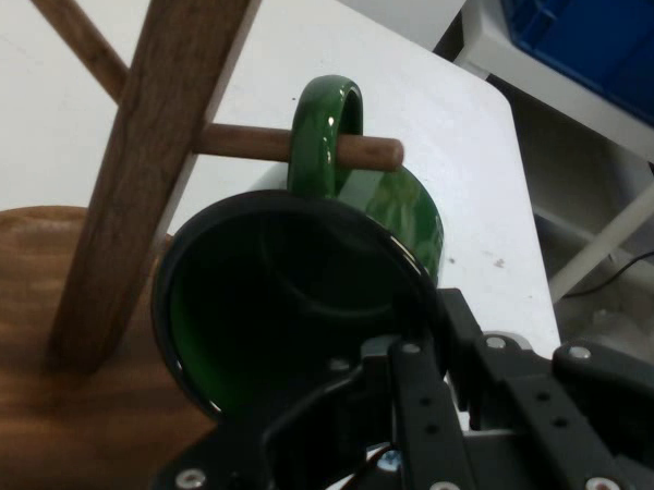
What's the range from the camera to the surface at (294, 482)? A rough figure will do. That's 0.13 m.
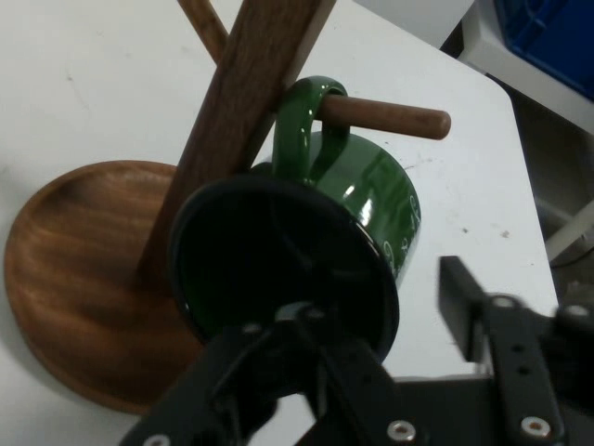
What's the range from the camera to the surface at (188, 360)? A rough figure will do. That's 0.25 m.
